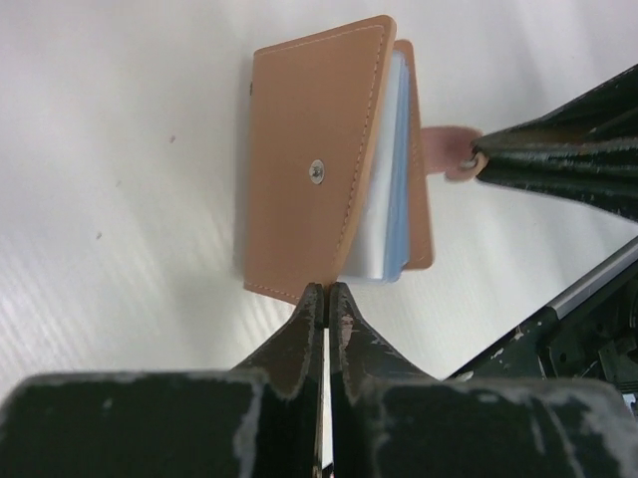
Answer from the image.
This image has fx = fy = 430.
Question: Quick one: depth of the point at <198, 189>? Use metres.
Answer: Around 0.192 m.

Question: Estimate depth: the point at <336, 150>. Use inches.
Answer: Around 5.8 in.

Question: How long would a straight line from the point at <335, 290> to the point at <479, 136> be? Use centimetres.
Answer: Around 9.1 cm.

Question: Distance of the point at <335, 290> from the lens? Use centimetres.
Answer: Around 13.2 cm.

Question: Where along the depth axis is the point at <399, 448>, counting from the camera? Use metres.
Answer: Around 0.030 m.

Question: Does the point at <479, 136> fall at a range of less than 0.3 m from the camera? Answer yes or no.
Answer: Yes.

